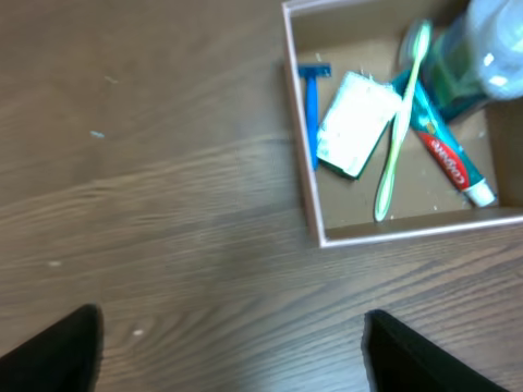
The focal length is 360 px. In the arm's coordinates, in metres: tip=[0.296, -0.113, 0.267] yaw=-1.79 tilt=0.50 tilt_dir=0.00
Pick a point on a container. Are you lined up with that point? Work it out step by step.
Container: pixel (520, 137)
Going straight down, the gripper lands at: (266, 237)
Gap right in the image: about 0.213 m
Gap up in the image: about 0.092 m
Image right, in the arm's axes = (cos(yaw), sin(yaw)) = (cos(-1.79), sin(-1.79)) = (-0.217, -0.976)
Image up, in the arm's axes = (-sin(yaw), cos(yaw)) = (0.976, -0.217)
Move = gap right * image right + gap up * image up = 0.213 * (-0.217, -0.976) + 0.092 * (0.976, -0.217) = (0.044, -0.228) m
Goal = tip + move = (0.296, -0.113) + (0.044, -0.228) = (0.340, -0.341) m
Length of the move = sqrt(0.044^2 + (-0.228)^2) = 0.232 m
Lined up (within 0.02 m)? 0.232 >= 0.02, so no
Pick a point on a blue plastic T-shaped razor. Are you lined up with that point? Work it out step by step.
Blue plastic T-shaped razor: pixel (312, 71)
Going straight down, the gripper lands at: (266, 237)
Gap right in the image: about 0.045 m
Gap up in the image: about 0.169 m
Image right, in the arm's axes = (cos(yaw), sin(yaw)) = (cos(-1.79), sin(-1.79)) = (-0.217, -0.976)
Image up, in the arm's axes = (-sin(yaw), cos(yaw)) = (0.976, -0.217)
Move = gap right * image right + gap up * image up = 0.045 * (-0.217, -0.976) + 0.169 * (0.976, -0.217) = (0.155, -0.081) m
Goal = tip + move = (0.296, -0.113) + (0.155, -0.081) = (0.451, -0.194) m
Length of the move = sqrt(0.155^2 + (-0.081)^2) = 0.175 m
Lined up (within 0.02 m)? 0.175 >= 0.02, so no
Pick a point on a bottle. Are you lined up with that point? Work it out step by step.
Bottle: pixel (488, 58)
Going straight down, the gripper lands at: (266, 237)
Gap right in the image: about 0.156 m
Gap up in the image: about 0.136 m
Image right, in the arm's axes = (cos(yaw), sin(yaw)) = (cos(-1.79), sin(-1.79)) = (-0.217, -0.976)
Image up, in the arm's axes = (-sin(yaw), cos(yaw)) = (0.976, -0.217)
Move = gap right * image right + gap up * image up = 0.156 * (-0.217, -0.976) + 0.136 * (0.976, -0.217) = (0.099, -0.182) m
Goal = tip + move = (0.296, -0.113) + (0.099, -0.182) = (0.395, -0.295) m
Length of the move = sqrt(0.099^2 + (-0.182)^2) = 0.207 m
Lined up (within 0.02 m)? 0.207 >= 0.02, so no
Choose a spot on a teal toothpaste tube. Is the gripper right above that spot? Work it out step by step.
Teal toothpaste tube: pixel (427, 124)
Going straight down, the gripper lands at: (266, 237)
Gap right in the image: about 0.152 m
Gap up in the image: about 0.111 m
Image right, in the arm's axes = (cos(yaw), sin(yaw)) = (cos(-1.79), sin(-1.79)) = (-0.217, -0.976)
Image up, in the arm's axes = (-sin(yaw), cos(yaw)) = (0.976, -0.217)
Move = gap right * image right + gap up * image up = 0.152 * (-0.217, -0.976) + 0.111 * (0.976, -0.217) = (0.075, -0.172) m
Goal = tip + move = (0.296, -0.113) + (0.075, -0.172) = (0.371, -0.285) m
Length of the move = sqrt(0.075^2 + (-0.172)^2) = 0.188 m
Lined up (within 0.02 m)? 0.188 >= 0.02, so no
